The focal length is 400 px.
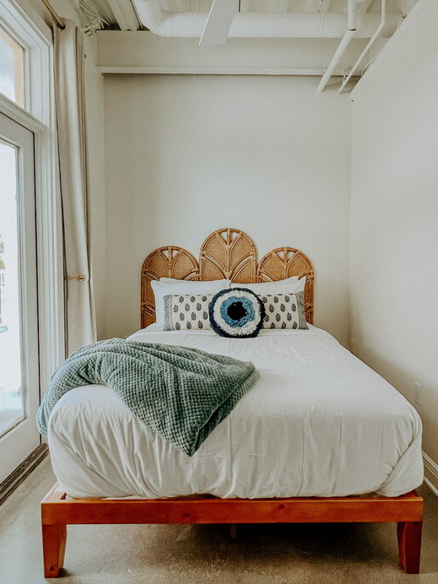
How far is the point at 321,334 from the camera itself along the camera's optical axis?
288cm

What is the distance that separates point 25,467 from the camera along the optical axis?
2361mm

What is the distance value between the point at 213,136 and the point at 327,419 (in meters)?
2.68

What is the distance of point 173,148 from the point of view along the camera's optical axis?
11.2 feet

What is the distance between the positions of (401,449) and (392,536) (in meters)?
0.53

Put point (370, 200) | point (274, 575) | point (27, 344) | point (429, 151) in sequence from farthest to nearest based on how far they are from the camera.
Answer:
1. point (370, 200)
2. point (27, 344)
3. point (429, 151)
4. point (274, 575)

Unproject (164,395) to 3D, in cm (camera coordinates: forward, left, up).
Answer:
(148, 20, -38)

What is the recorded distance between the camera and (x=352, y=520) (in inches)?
59.2

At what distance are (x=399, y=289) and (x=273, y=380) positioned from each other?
1.22 metres

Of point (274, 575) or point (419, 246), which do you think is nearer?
point (274, 575)

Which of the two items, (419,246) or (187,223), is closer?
(419,246)

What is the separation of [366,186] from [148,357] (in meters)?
2.28

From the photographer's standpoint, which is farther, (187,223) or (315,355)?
(187,223)

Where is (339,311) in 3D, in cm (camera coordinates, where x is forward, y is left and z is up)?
(351, -109, -17)

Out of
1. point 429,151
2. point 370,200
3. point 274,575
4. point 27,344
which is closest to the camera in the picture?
point 274,575

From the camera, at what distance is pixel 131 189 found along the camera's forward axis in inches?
136

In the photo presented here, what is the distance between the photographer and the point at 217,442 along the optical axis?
148cm

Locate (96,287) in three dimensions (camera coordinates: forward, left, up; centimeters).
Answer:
(329, 100, 5)

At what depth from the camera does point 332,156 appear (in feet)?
11.1

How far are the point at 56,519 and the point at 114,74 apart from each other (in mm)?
3279

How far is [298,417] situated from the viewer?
1494mm

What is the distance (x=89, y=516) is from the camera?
1.54m

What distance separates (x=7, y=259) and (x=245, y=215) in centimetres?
191
